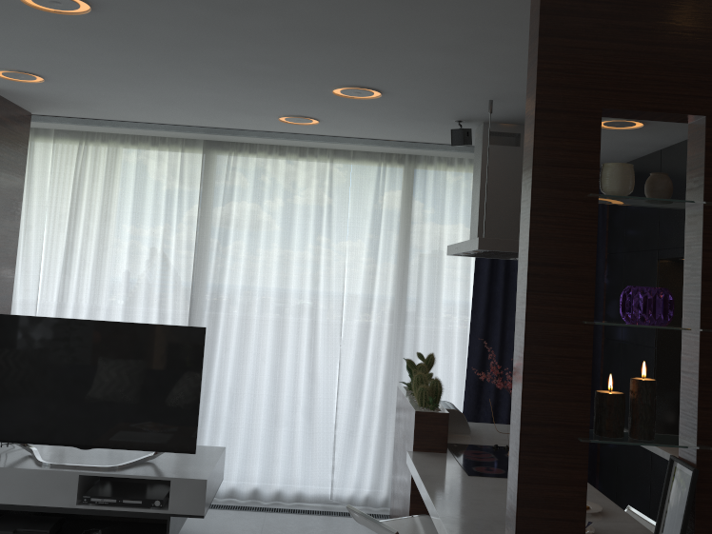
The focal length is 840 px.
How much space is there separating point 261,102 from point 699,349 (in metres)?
3.00

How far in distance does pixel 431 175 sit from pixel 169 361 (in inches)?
97.6

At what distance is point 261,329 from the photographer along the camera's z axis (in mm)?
6110

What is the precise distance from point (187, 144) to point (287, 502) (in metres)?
2.67

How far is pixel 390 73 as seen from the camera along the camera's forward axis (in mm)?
3759

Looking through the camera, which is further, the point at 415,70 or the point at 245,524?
the point at 245,524

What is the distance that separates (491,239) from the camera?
4.14 m

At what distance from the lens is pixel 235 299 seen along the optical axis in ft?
20.2

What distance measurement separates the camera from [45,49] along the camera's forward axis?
3730 mm

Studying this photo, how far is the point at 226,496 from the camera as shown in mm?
6101

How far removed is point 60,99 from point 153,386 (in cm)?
176

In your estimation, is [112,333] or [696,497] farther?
[112,333]

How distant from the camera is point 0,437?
474 centimetres

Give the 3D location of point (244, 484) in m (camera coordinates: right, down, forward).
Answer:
(-0.79, 1.53, 6.08)

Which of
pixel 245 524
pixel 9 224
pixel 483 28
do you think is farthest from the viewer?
pixel 245 524

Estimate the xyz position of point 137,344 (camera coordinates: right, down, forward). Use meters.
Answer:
(-1.23, 0.43, 4.77)

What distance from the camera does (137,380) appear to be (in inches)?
188

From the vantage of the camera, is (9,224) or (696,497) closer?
(696,497)

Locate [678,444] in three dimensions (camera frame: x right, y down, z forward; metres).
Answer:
(0.81, 0.44, 2.16)

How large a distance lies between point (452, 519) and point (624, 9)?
1.92m

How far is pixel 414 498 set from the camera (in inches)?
173

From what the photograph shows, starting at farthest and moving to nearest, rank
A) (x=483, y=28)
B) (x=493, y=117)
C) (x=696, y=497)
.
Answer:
(x=493, y=117), (x=483, y=28), (x=696, y=497)

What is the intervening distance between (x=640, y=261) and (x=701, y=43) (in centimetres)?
346
